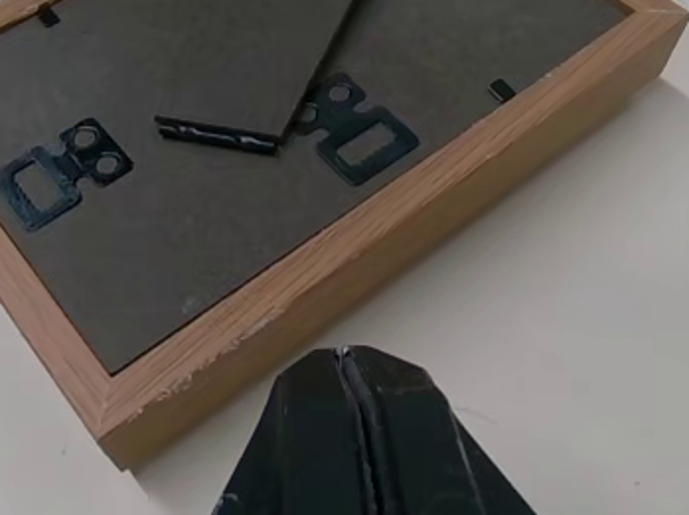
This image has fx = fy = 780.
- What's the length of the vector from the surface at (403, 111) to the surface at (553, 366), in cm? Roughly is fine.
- 7cm
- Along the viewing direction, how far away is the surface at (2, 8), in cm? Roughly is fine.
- 19cm
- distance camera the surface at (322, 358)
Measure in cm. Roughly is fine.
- 9cm
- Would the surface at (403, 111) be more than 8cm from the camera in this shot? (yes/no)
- Yes
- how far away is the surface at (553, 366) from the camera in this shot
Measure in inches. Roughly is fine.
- 7in
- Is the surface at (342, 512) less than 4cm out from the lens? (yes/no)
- No
